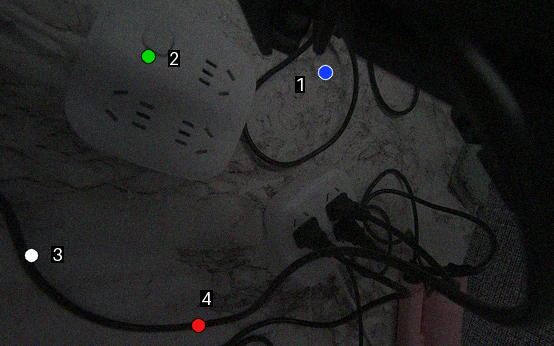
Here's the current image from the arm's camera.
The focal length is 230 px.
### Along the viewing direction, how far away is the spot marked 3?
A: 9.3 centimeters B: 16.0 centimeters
B

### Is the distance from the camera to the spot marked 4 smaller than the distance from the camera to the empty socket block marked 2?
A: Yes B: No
B

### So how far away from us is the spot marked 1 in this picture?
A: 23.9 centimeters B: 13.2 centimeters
A

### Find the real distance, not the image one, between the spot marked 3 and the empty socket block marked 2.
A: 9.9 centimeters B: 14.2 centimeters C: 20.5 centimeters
B

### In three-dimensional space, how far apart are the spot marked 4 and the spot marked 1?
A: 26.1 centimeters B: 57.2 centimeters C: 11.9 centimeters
A

